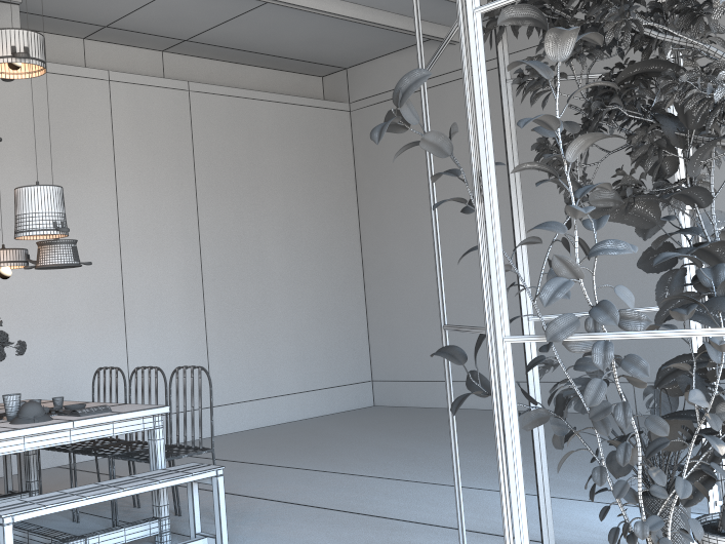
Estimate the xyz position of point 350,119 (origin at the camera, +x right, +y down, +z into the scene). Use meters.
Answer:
(-0.16, -1.96, 11.66)

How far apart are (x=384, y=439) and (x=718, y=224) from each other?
5132mm

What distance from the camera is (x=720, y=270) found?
314 centimetres

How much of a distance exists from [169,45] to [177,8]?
1.22 m

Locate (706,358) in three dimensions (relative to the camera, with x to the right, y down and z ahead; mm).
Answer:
(1265, 319, 3445)

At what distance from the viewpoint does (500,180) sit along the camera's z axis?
10109 mm

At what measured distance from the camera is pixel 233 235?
10130 mm

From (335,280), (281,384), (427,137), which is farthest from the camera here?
(335,280)

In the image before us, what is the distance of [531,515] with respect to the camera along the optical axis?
17.5 feet

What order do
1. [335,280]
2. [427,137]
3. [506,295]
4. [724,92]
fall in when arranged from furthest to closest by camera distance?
[335,280] > [427,137] > [506,295] > [724,92]

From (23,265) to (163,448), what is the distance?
1.77 meters

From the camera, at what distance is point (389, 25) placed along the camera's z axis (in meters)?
9.53

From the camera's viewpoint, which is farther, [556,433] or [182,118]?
[182,118]

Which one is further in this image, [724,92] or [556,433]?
[556,433]

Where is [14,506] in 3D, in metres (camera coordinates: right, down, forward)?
(-1.62, 1.09, 4.17)

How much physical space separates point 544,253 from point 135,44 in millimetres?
4975

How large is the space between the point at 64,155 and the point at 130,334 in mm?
1889

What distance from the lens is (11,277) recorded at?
8.21m

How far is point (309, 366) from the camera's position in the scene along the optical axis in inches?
425

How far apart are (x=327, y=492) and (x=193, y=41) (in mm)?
5648

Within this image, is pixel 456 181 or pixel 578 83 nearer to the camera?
pixel 578 83

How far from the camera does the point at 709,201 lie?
11.7 ft

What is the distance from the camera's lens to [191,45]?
1007cm
